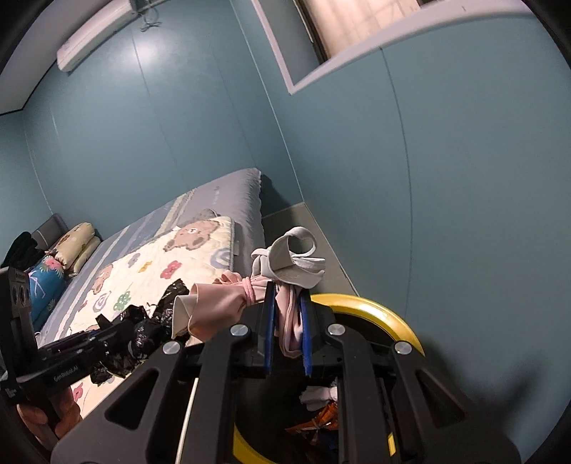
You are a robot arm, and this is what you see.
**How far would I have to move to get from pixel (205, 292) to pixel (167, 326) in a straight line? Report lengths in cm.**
7.1 cm.

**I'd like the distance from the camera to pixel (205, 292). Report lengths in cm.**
12.5 cm.

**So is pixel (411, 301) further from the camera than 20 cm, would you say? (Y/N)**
Y.

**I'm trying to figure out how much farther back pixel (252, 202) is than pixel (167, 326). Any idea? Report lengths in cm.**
95.0 cm.

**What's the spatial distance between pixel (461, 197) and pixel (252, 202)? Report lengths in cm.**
99.9 cm.

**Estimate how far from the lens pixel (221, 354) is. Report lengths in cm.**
6.4 cm.

